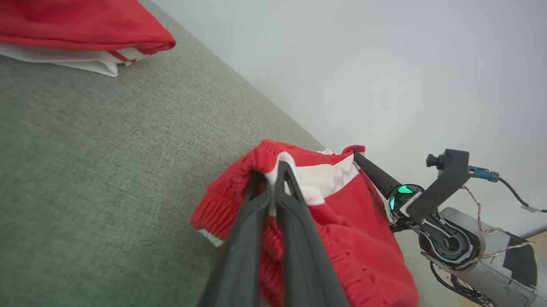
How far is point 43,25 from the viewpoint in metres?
0.084

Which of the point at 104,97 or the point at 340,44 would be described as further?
the point at 340,44

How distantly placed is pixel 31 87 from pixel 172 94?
0.262 feet

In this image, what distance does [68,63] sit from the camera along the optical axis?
0.109m

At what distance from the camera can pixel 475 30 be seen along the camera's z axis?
1.423 feet

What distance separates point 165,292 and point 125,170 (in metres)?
0.060

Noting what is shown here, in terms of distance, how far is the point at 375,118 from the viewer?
56.4 cm

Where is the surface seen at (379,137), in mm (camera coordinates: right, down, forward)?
(288, -42, 595)

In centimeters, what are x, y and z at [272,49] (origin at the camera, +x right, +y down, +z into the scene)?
(-0.2, -21.4, 43.9)

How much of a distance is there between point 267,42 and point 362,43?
0.661 feet

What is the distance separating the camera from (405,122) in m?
0.567

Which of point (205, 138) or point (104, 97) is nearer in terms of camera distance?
point (104, 97)

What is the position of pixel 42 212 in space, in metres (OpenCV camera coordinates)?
(-0.087, 0.022, 0.075)

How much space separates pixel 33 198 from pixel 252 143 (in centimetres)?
15.3

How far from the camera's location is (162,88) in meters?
0.156

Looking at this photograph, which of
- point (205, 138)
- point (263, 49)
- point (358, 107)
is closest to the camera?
point (205, 138)

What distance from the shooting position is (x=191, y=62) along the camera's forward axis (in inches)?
8.55

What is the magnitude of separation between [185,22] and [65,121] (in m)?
0.379

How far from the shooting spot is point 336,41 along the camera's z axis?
0.441m

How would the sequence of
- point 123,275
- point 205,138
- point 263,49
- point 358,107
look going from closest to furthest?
point 123,275, point 205,138, point 263,49, point 358,107

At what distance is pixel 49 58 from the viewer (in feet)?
0.326

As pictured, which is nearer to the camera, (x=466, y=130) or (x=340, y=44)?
(x=340, y=44)

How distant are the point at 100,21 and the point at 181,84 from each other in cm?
7.7
